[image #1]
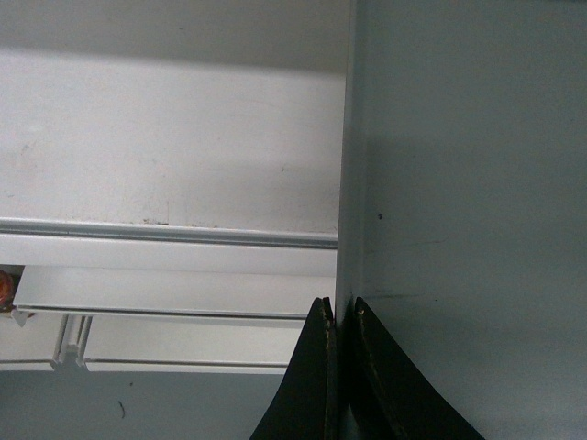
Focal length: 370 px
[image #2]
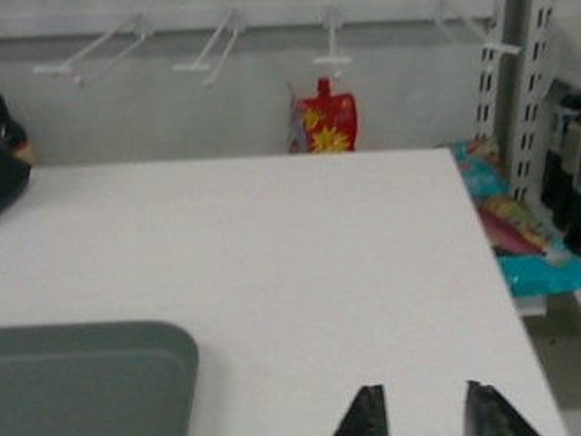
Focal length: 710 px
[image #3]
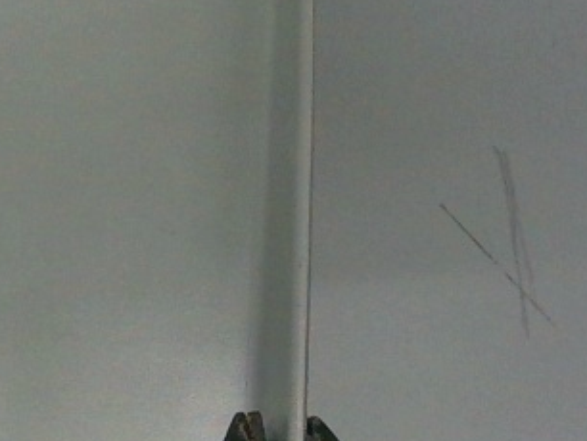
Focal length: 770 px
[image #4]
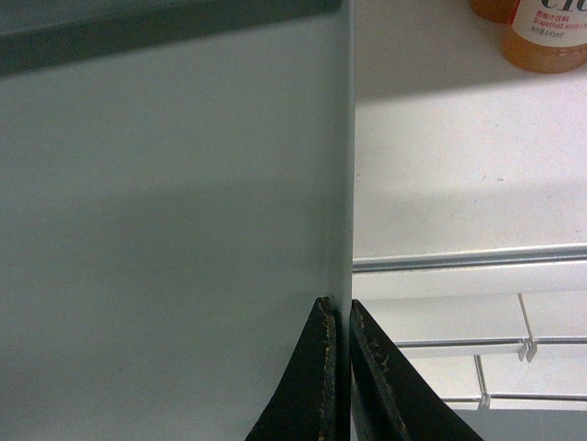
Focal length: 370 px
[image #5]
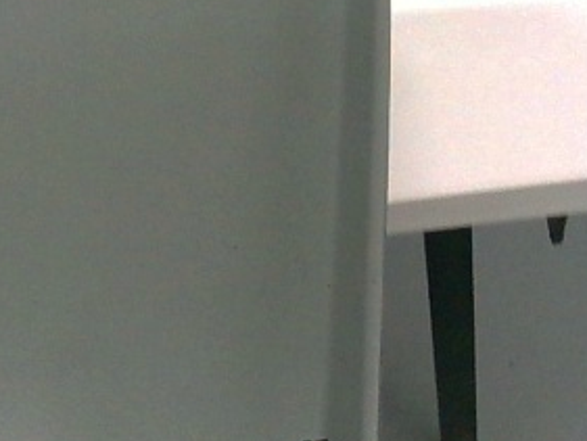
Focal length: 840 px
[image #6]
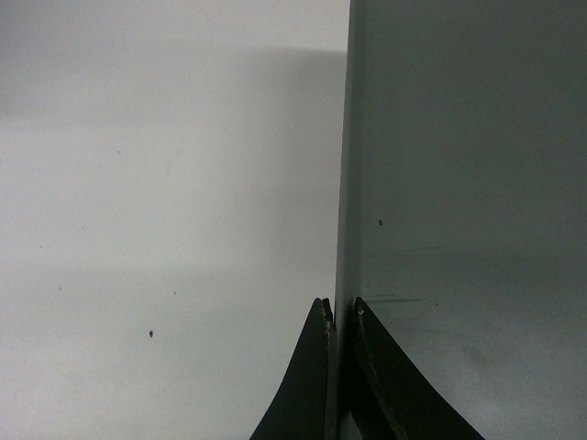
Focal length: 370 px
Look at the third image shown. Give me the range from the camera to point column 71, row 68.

14.9 cm

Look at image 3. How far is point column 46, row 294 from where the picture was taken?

12.3 cm

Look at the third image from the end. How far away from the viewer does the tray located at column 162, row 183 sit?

13.9 cm

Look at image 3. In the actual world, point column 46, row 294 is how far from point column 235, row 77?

5.3 cm

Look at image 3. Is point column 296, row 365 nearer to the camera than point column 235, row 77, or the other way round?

point column 296, row 365

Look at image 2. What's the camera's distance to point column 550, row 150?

106.4 cm

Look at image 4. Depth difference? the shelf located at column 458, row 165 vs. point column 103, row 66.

7.7 cm

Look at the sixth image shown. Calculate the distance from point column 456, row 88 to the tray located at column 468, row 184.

3.8 cm

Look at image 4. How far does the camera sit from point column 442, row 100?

28.2 cm

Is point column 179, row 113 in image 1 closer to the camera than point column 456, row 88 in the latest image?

no

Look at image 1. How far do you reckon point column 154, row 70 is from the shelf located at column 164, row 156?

7.6 cm

